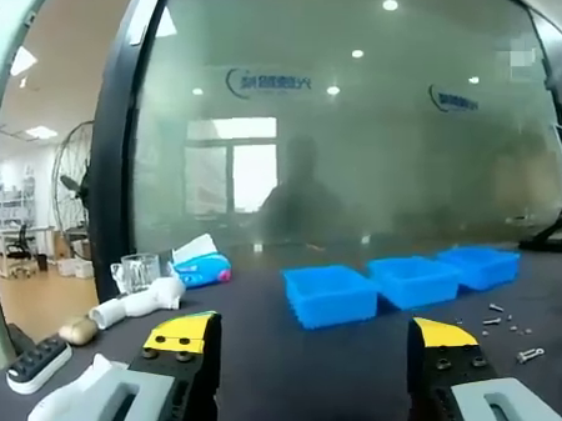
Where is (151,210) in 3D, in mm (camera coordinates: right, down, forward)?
(-355, 0, 663)

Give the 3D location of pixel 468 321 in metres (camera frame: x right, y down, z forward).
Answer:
(0.245, 0.152, 0.265)

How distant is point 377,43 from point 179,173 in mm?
736

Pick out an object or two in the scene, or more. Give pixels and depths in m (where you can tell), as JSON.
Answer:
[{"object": "remote-like keypad", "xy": [35, 362]}, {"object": "blue-and-white packet", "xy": [201, 266], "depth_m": 0.570}, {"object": "frosted glass wall", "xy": [350, 133]}]

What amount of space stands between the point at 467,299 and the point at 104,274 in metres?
0.83

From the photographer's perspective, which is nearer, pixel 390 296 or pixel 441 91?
pixel 390 296

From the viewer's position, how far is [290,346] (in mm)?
291

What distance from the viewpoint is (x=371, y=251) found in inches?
27.41

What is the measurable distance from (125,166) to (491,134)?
1.21 meters

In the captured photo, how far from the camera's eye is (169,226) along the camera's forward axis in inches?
26.16

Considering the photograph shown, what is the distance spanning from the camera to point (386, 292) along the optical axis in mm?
405

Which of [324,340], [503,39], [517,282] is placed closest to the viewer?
[324,340]

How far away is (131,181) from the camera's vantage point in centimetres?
65.3

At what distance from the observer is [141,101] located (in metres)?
0.67

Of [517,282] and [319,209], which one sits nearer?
[517,282]

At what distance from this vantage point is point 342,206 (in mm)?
693

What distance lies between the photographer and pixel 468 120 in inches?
28.34

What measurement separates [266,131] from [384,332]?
0.56m
